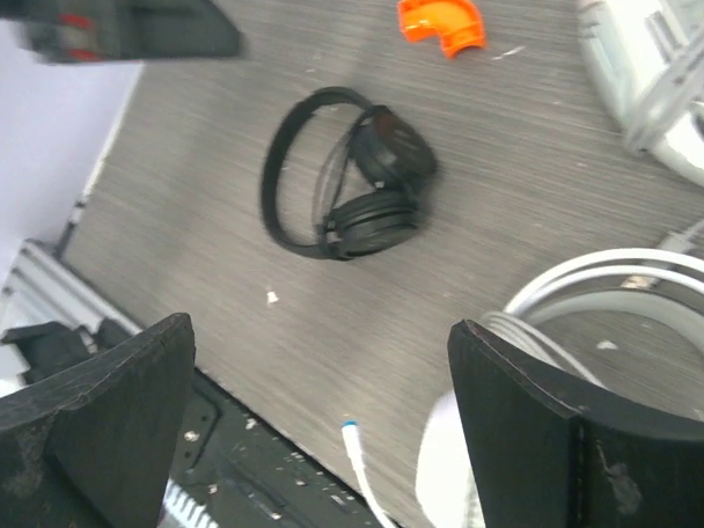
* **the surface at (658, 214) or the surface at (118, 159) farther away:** surface at (118, 159)
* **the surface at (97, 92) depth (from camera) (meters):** 0.67
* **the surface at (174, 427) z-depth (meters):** 0.13
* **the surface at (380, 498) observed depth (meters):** 0.39
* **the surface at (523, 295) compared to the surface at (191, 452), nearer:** surface at (523, 295)
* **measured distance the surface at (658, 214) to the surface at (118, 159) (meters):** 0.57
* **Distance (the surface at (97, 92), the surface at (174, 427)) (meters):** 0.67
